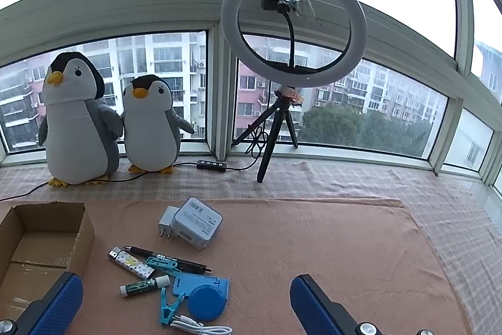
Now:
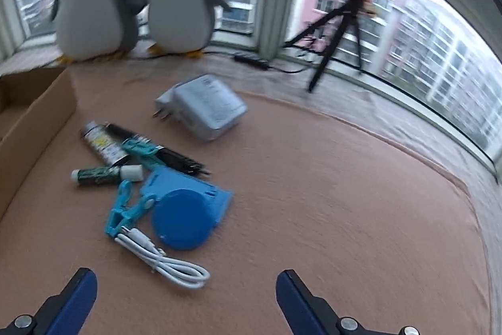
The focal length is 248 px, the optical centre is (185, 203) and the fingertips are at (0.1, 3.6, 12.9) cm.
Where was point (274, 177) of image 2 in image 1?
[251, 261]
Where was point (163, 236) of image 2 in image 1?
[197, 316]
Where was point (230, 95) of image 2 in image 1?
[210, 211]
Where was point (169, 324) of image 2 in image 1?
out of view
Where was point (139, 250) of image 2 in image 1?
[188, 327]
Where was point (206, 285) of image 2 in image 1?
out of view
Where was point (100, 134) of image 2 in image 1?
[127, 256]
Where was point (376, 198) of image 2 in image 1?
[323, 250]
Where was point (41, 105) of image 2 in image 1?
[80, 240]
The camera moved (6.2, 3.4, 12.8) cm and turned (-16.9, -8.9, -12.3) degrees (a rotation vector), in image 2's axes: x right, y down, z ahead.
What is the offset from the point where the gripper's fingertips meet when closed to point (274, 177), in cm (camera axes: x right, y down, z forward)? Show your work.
Match in image 1: (251, 261)
Lens distortion: too large to triangulate
Depth by eye ≈ 24.2 cm
Right of the camera ≈ 9.1 cm
Down from the camera ≈ -2.7 cm
Offset = (right, down, depth) - fingertips = (9.1, -2.7, 24.2) - (0.1, 3.6, 12.9) = (9.0, -6.3, 11.3) cm
Between the fingers? no
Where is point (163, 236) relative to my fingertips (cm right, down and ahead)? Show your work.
Match in image 1: (197, 316)
Lens distortion: small
Corrected for the turn = (197, 316) rotated by (16.9, 8.9, 12.3) degrees = (218, 241)
Shift in x = 218 - 163 = 55 px
Pixels from centre = 218 - 185 = 33 px
Depth = (focal length * move right - pixels from centre * move ahead) / shift = (248 * 6.2 - 33 * 12.8) / 55 = (1537.6 - 422.4) / 55 = 1115.2 / 55 = 20.3 cm
Right of the camera = (x - centre x) * depth / focal length = (163 - 185) * 20.3 / 248 = -1.8 cm
Down from the camera = (y - centre y) * depth / focal length = (236 - 203) * 20.3 / 248 = 2.7 cm
Offset = (right, down, depth) - fingertips = (-1.8, 2.7, 20.3) - (0.1, 3.6, 12.9) = (-1.9, -0.9, 7.4) cm
Between the fingers? no
